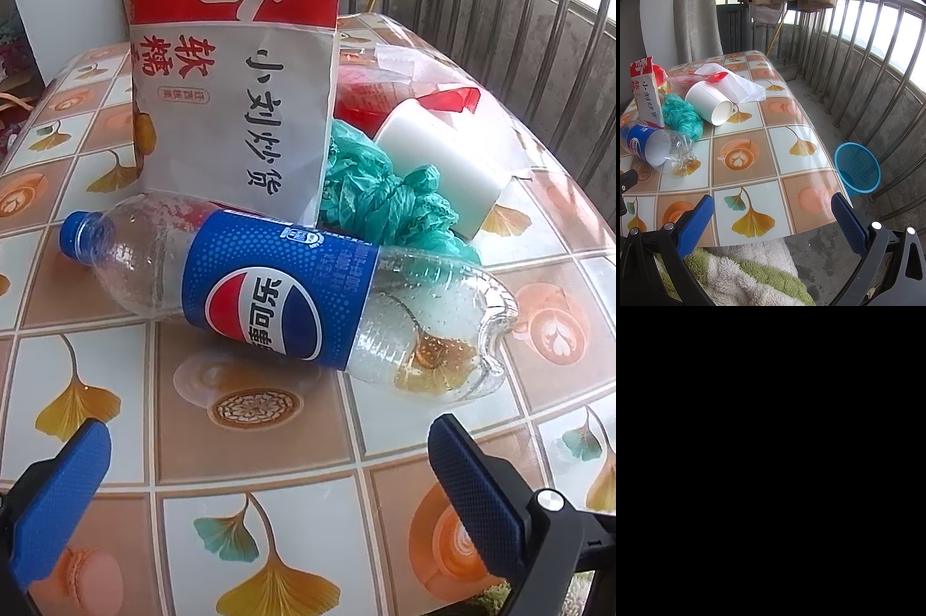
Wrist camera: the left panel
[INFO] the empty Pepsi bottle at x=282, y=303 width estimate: 6 centimetres.
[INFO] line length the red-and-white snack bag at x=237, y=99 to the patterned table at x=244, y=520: 20 centimetres.
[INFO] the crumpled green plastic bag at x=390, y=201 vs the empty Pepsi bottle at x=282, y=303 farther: The crumpled green plastic bag.
